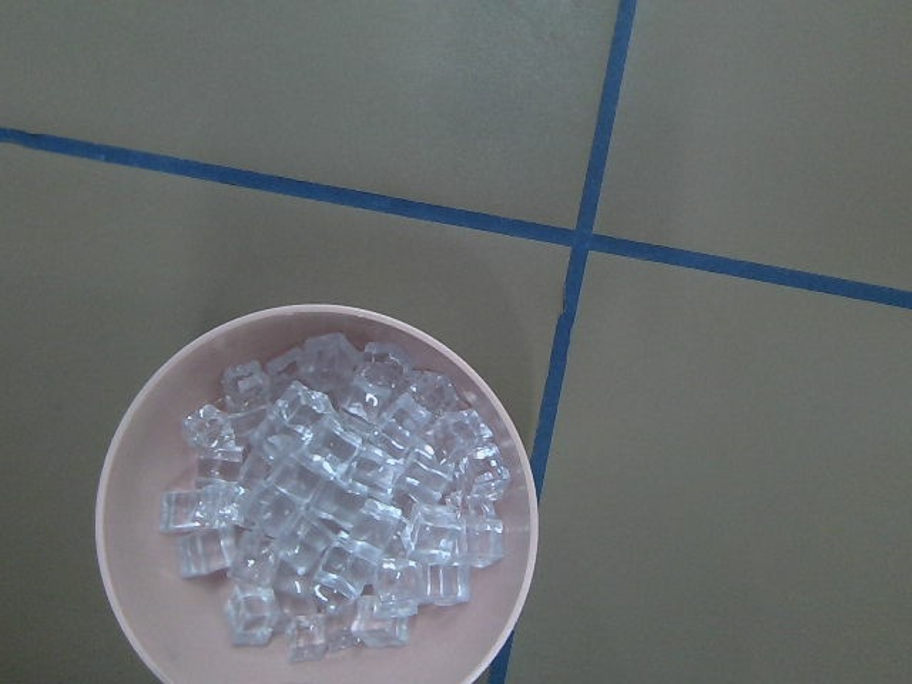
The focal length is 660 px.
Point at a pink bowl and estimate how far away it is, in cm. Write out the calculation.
Location: (168, 616)
Edge pixels: (99, 494), (533, 494)
Apparent size = 533 − 99 = 434 px
True size ≈ 19.8 cm
Depth = focal length × true size / apparent size = 660 × 19.8 / 434 = 30.1 cm
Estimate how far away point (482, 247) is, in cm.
39.2
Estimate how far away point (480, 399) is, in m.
0.313
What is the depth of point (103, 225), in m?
0.395
